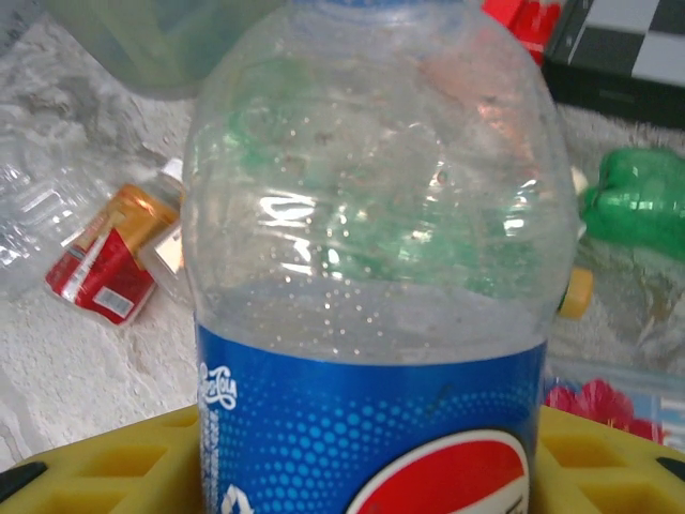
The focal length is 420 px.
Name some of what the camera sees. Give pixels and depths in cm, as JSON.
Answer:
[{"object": "blue label", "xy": [369, 402], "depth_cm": 3.5}]

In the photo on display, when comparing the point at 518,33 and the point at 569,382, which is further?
the point at 518,33

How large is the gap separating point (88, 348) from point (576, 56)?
0.424 m

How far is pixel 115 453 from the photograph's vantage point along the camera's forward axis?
7.0cm

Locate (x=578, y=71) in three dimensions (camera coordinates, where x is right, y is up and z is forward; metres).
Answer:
(0.166, 0.132, 0.293)

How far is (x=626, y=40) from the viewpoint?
291 millimetres

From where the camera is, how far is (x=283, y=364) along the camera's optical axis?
37mm

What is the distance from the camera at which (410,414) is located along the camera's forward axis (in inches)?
1.40

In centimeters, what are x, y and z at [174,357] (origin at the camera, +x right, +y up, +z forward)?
(-12.4, -7.3, 30.7)

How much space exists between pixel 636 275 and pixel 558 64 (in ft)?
0.515

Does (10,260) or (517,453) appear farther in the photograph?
(10,260)

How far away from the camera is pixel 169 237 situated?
27.3 cm

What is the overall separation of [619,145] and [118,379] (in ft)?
1.341

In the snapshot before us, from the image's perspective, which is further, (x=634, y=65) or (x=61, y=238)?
(x=61, y=238)

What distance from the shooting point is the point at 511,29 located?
0.335m

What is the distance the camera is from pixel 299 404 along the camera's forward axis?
0.036 metres

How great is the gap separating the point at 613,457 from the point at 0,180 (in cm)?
43.1

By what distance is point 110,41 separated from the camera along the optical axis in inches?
13.86
